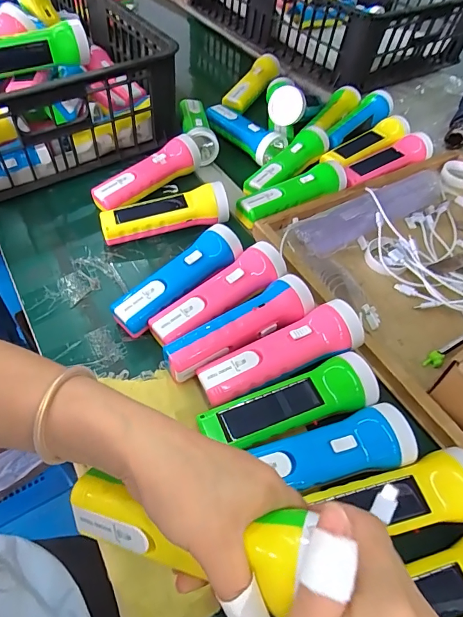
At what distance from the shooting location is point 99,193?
51.3 centimetres

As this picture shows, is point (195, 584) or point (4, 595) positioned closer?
point (195, 584)

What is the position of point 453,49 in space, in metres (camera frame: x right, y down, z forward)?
(0.473, -0.559, 0.900)

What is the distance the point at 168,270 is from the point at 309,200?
24.0cm

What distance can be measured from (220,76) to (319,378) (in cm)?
95.0

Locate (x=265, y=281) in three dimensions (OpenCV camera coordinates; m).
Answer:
(0.035, -0.030, 0.437)

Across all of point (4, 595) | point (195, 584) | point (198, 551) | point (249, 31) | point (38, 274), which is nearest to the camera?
point (198, 551)

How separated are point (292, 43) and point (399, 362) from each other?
74.9 centimetres

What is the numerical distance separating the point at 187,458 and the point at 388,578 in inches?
4.09

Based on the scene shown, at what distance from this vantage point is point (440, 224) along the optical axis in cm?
57.5

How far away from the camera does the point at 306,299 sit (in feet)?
1.400

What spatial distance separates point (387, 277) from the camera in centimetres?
50.2

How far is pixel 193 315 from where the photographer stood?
0.410m

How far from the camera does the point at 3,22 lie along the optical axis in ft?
1.713

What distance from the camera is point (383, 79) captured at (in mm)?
827

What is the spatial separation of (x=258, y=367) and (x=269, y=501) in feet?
0.537

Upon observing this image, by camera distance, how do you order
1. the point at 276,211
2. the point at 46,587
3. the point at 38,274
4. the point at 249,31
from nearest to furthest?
the point at 46,587 → the point at 38,274 → the point at 276,211 → the point at 249,31

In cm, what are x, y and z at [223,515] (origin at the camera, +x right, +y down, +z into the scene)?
(-0.5, 10.6, 20.4)

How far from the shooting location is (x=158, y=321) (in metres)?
0.402

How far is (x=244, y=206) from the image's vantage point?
20.45 inches

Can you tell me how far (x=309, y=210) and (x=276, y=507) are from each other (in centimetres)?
41.5

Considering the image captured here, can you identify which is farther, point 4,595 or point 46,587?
point 46,587

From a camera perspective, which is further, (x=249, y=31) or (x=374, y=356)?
(x=249, y=31)
